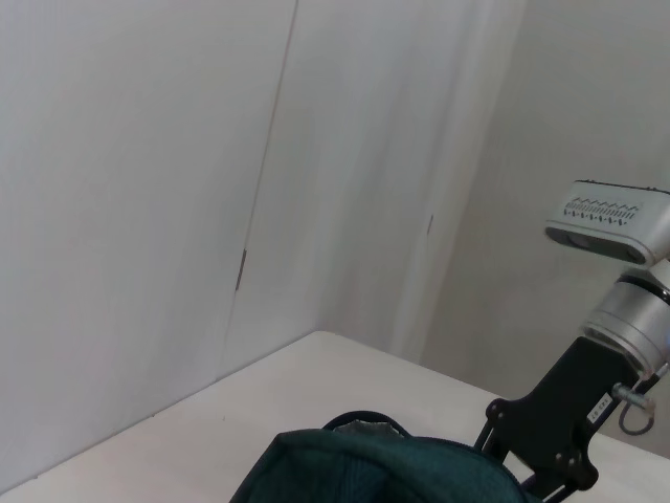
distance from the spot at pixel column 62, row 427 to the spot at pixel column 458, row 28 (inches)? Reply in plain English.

The straight-line distance between the spot at pixel column 62, row 427 and the spot at pixel column 458, row 28 is 33.0 inches.

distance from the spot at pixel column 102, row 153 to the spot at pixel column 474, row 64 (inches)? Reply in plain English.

The straight-line distance between the spot at pixel column 102, row 153 and the spot at pixel column 474, row 64 is 37.0 inches.

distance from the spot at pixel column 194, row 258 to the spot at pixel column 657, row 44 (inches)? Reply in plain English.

The straight-line distance between the spot at pixel column 194, row 258 and the spot at pixel column 657, row 44 is 50.8 inches.

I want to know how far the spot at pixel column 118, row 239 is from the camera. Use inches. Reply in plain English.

The range from the camera to the spot at pixel column 118, row 239 is 17.4 inches.

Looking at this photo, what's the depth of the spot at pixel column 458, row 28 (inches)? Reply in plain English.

Relative to the camera, the spot at pixel column 458, row 28 sits at a depth of 40.0 inches.

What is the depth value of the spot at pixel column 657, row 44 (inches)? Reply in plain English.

Along the camera's viewing axis, the spot at pixel column 657, row 44 is 55.4 inches out.

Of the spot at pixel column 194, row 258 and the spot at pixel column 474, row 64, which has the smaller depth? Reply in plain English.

Of the two, the spot at pixel column 194, row 258 and the spot at pixel column 474, row 64, the one nearest the camera is the spot at pixel column 194, row 258.

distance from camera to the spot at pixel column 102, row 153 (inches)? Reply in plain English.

The spot at pixel column 102, row 153 appears at a camera distance of 15.9 inches.

